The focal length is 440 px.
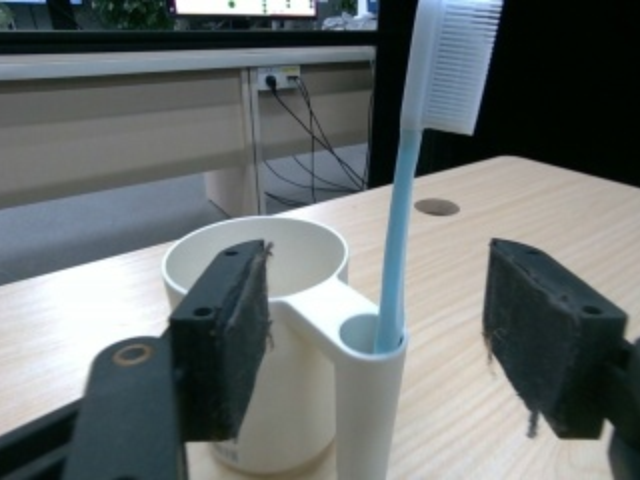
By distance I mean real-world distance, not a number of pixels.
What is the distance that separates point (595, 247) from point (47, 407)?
43.2 centimetres

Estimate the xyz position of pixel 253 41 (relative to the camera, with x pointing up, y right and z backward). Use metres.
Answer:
(0.451, -0.151, -0.991)

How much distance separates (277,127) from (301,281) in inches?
56.17

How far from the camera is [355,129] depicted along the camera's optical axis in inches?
68.74

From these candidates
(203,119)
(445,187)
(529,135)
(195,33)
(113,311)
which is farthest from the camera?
(203,119)

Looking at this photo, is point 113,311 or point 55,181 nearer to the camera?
point 113,311

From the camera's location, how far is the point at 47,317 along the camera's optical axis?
30.5 cm

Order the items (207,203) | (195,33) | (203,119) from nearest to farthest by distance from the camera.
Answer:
1. (195,33)
2. (203,119)
3. (207,203)

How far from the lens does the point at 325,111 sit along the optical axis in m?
1.644

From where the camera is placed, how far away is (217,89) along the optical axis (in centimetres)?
141.2

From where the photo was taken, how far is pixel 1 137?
1181 millimetres

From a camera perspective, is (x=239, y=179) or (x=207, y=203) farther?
(x=207, y=203)

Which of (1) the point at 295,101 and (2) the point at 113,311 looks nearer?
(2) the point at 113,311

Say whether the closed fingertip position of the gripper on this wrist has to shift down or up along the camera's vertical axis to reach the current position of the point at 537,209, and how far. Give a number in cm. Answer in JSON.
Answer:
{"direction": "up", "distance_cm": 4.2}

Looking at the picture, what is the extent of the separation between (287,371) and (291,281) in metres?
0.062

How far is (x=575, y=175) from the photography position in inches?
22.30

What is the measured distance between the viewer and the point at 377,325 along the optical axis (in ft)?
0.433

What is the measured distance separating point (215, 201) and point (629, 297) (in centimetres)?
180.3

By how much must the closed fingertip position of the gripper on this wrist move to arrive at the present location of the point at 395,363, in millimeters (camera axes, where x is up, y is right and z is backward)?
(-28, 6, -12)

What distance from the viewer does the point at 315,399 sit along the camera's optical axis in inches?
7.08

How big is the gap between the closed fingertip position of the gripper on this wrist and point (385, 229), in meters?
0.319

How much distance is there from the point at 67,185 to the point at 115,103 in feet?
0.912

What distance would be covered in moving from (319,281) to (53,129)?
51.09 inches

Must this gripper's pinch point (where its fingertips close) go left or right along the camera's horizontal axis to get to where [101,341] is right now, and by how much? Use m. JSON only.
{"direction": "left", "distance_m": 0.154}

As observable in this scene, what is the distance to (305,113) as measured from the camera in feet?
5.267

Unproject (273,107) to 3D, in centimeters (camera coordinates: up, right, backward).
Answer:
(46.7, -16.3, -153.5)

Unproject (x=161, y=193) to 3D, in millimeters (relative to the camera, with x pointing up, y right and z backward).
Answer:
(226, -762, -2134)
